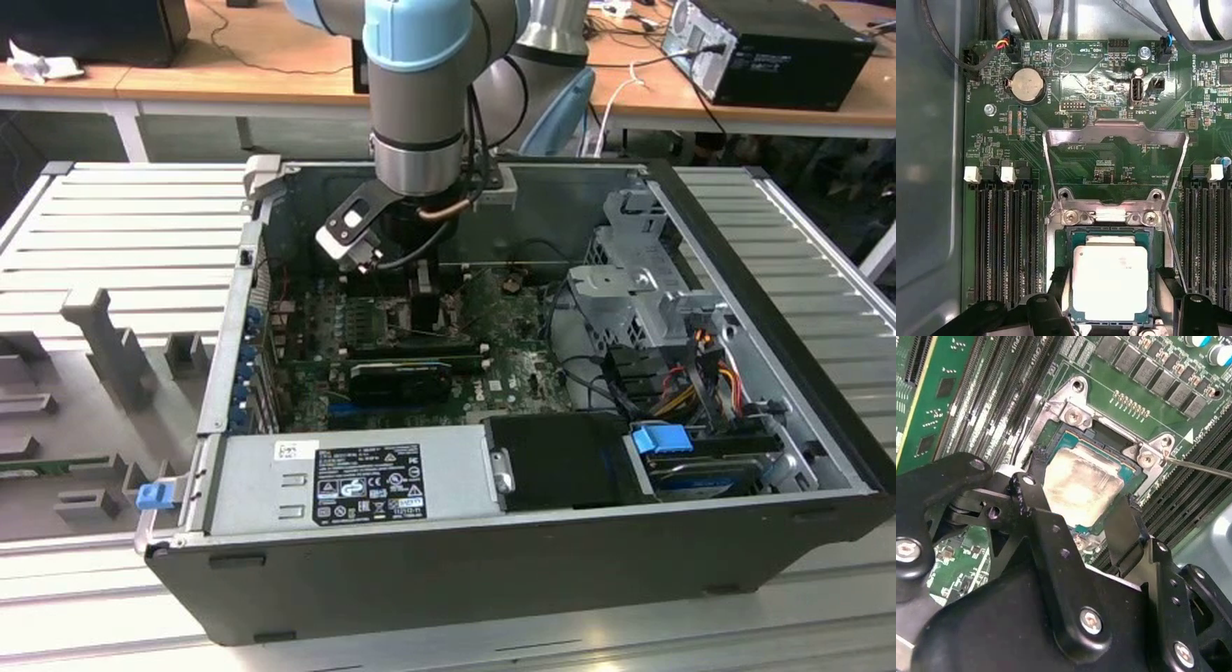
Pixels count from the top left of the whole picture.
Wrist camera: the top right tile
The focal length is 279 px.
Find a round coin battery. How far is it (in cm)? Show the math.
Pixel: (1027, 85)
Edges: (1013, 71), (1041, 98)
Size in pixels = sqrt((1041 - 1013)^2 + (98 - 71)^2) = 39 px
True size: about 2.3 cm
Distance = focal length * true size / size in pixels = 279 * 2.3 / 39 = 16.5 cm
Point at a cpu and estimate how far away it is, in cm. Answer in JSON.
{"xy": [1109, 274], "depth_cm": 15.5}
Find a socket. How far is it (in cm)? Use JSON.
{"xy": [1109, 229], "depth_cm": 16.3}
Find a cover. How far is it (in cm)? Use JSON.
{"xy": [1116, 132], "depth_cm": 16.6}
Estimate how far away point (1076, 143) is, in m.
0.169
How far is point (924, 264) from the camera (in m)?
0.137
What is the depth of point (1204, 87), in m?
0.169
